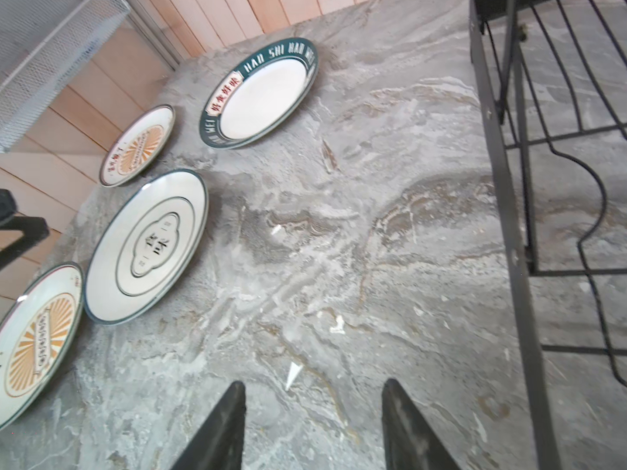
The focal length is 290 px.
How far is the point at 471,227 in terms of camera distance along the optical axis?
21.5cm

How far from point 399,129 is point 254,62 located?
0.302 meters

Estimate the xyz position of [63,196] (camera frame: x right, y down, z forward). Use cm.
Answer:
(-50.8, -7.4, 59.3)

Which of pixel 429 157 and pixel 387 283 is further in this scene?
pixel 429 157

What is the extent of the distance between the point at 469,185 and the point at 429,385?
142 mm

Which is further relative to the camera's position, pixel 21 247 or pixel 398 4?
pixel 398 4

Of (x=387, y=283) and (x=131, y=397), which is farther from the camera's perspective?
(x=131, y=397)

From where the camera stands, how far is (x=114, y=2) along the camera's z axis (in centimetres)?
52.6

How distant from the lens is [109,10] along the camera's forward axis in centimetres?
52.2

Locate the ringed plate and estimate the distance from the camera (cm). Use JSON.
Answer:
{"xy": [148, 246], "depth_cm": 38.7}

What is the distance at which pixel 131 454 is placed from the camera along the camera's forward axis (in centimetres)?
25.7

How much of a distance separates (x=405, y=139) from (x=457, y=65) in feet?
0.313

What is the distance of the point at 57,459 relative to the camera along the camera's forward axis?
0.954ft

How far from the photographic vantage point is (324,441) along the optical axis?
0.642ft

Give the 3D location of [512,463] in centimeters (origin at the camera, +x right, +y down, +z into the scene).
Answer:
(10.2, 11.0, 15.2)

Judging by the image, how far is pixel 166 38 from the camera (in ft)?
2.237

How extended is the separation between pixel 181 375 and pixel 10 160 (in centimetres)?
55.5

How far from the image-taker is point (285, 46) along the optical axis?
0.442 meters
